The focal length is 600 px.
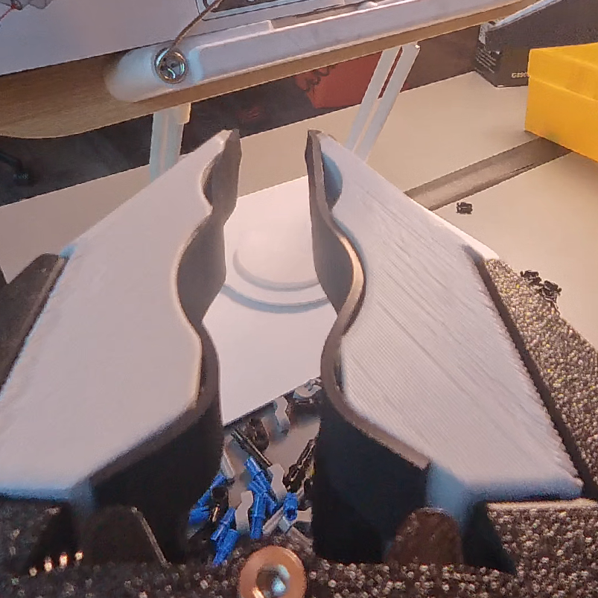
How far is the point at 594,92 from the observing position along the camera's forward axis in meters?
0.438

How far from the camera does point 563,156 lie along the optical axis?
47.9 cm

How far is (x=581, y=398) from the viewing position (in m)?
0.078

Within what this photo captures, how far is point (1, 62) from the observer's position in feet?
0.468

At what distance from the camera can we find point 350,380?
0.079 m

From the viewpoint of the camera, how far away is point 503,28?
0.154m

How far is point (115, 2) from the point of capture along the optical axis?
0.158m
